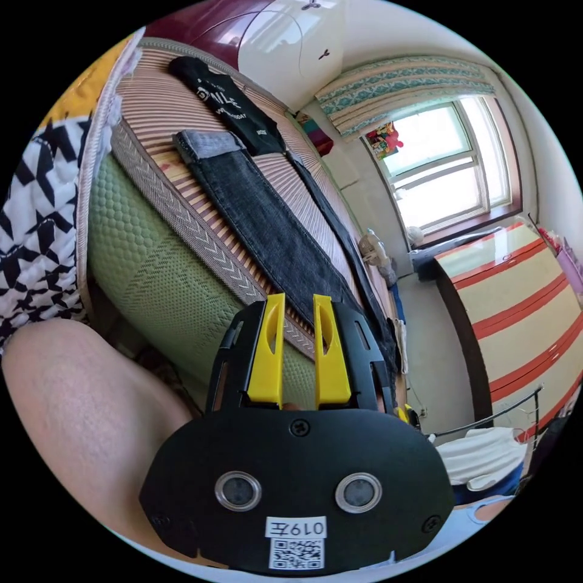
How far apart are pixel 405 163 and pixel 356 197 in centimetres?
92.6

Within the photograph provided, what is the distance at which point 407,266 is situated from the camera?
229.9 cm

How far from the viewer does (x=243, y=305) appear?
0.666ft

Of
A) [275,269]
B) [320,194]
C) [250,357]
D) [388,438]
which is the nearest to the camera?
[388,438]

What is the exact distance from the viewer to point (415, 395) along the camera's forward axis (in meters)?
1.454

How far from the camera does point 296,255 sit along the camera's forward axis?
1.069 ft

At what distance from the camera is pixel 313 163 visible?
3.191ft

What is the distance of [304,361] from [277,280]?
0.476ft

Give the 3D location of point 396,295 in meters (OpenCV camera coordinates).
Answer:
(1.424, -0.022, 2.167)

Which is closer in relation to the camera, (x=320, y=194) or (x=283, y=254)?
(x=283, y=254)

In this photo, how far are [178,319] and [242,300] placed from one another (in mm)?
77

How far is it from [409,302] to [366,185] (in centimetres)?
166.5

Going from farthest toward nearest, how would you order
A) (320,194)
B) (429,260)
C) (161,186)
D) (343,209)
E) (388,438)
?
(429,260)
(343,209)
(320,194)
(161,186)
(388,438)

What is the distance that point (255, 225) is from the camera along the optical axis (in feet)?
0.806

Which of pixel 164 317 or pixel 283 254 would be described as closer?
pixel 164 317

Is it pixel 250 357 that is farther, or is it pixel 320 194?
pixel 320 194

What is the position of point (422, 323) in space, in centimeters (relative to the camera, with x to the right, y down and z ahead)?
(166.3, 34.3, 185.9)

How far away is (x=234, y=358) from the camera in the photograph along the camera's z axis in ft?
0.248

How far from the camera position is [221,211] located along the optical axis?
0.190 metres

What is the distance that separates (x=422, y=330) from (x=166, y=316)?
8.081 ft

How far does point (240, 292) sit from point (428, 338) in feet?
7.692

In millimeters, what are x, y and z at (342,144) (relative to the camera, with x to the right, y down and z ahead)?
(512, -1640, 1377)

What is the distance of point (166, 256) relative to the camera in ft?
0.455
